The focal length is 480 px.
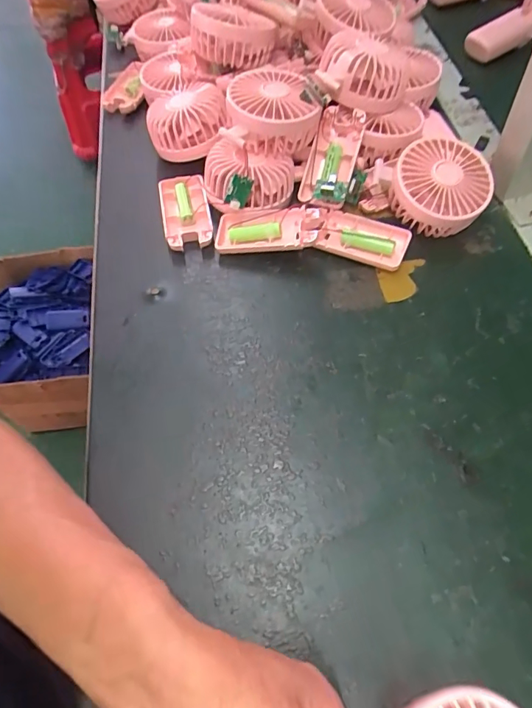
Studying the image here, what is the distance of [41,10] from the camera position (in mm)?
1385

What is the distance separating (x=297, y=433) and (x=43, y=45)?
1576 millimetres

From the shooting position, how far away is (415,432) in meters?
0.35

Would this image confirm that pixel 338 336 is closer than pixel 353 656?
No

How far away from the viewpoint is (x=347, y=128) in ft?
1.55

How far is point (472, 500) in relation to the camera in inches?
12.93

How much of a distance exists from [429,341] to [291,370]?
0.12 meters

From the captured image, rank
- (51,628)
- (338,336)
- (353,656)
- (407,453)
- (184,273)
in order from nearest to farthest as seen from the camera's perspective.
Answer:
(51,628)
(353,656)
(407,453)
(338,336)
(184,273)

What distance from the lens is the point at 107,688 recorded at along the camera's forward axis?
228 millimetres

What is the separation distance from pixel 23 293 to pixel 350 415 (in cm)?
94.8

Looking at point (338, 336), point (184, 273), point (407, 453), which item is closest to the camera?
point (407, 453)

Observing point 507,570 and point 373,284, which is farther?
point 373,284

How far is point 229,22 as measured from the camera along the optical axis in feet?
1.57

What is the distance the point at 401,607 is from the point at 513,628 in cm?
6.6

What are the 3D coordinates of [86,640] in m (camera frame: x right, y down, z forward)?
(-0.089, 0.142, 0.236)

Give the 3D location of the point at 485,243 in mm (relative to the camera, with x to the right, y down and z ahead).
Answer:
(207, -105, 452)

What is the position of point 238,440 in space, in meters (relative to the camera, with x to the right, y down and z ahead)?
(-0.021, 0.065, 0.357)

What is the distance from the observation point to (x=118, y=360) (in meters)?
0.40

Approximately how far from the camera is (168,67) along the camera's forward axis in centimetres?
57.2

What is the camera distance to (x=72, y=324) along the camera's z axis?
1025 mm

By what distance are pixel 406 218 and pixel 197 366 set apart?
0.24 m
